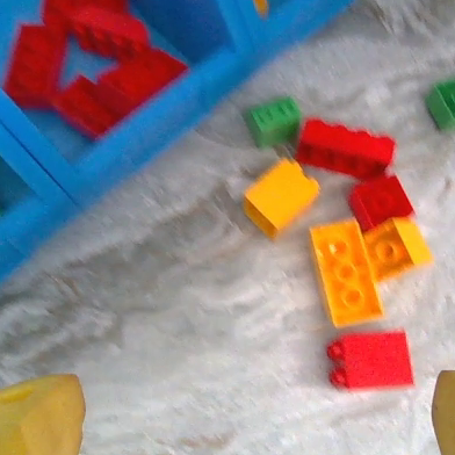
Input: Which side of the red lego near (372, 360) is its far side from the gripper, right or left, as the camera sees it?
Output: right
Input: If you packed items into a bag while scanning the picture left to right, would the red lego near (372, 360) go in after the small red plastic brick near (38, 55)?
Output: yes
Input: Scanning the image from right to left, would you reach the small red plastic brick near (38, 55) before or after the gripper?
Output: after
